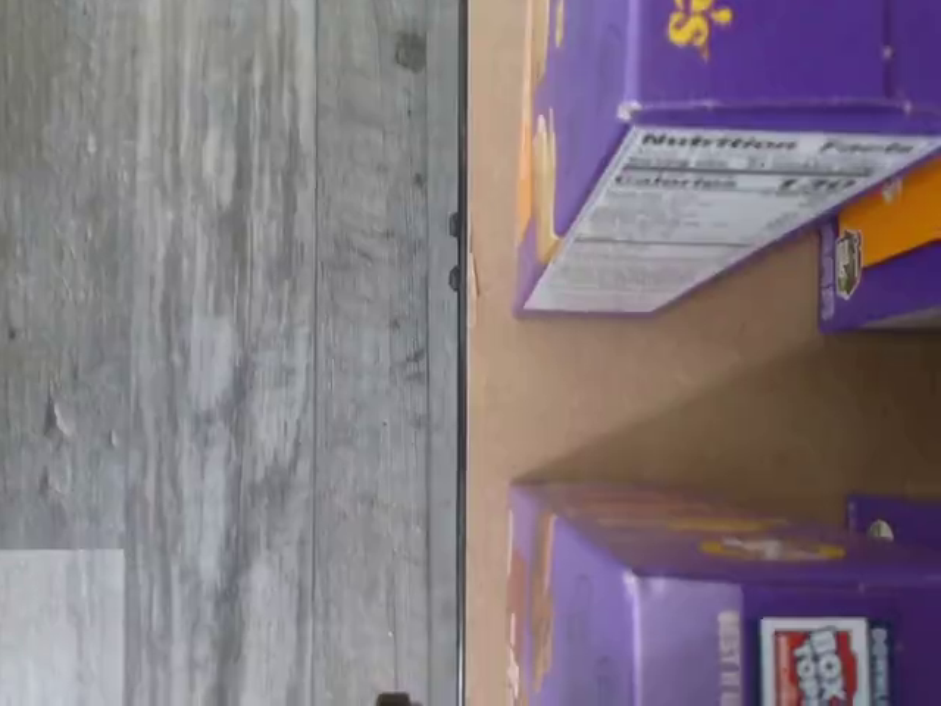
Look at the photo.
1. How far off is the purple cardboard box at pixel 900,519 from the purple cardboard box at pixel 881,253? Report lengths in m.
0.081 m
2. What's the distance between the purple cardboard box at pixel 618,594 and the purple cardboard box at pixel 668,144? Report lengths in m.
0.059 m
